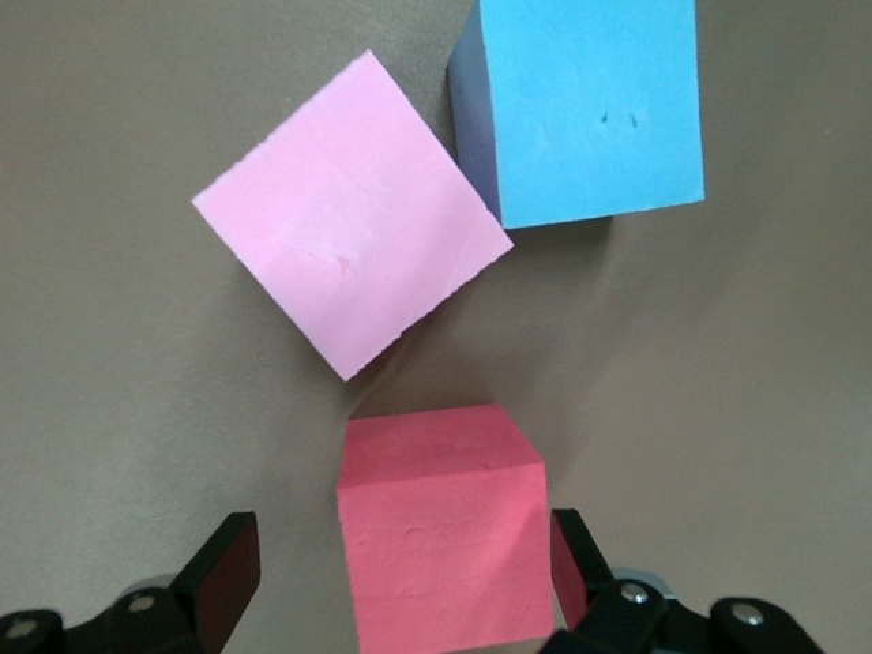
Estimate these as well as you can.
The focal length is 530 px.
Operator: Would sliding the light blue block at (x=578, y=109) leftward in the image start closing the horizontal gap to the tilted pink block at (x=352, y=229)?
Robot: Yes
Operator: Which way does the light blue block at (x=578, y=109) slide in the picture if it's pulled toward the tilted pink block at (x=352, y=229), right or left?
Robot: Left
